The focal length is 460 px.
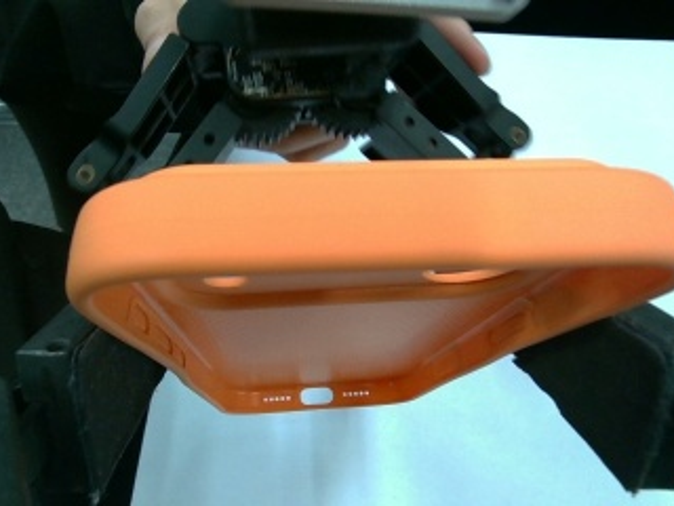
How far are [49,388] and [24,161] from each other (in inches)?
52.09

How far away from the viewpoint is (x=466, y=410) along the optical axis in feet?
0.803

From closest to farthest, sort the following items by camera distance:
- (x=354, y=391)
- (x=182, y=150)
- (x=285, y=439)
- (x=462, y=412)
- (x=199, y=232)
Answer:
(x=199, y=232) → (x=182, y=150) → (x=354, y=391) → (x=285, y=439) → (x=462, y=412)

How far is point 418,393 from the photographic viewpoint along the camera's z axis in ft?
0.524

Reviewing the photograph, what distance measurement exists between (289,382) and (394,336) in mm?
83

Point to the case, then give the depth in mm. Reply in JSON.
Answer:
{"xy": [384, 230], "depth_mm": 46}

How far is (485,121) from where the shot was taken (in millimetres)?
156

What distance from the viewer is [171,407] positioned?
224mm

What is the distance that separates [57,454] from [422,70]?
146 mm

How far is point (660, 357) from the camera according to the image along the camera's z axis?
0.068 meters

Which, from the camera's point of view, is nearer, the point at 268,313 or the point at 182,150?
the point at 268,313

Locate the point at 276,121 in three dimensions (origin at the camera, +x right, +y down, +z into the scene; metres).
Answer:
(-0.019, -0.041, 0.142)

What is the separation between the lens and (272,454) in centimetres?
21.8

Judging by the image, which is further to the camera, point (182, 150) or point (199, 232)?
point (182, 150)

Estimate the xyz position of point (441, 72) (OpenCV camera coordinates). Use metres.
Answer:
(0.034, -0.059, 0.152)

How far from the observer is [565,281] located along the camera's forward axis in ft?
0.227

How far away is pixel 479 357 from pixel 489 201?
5.8 cm

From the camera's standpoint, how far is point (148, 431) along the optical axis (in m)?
0.216
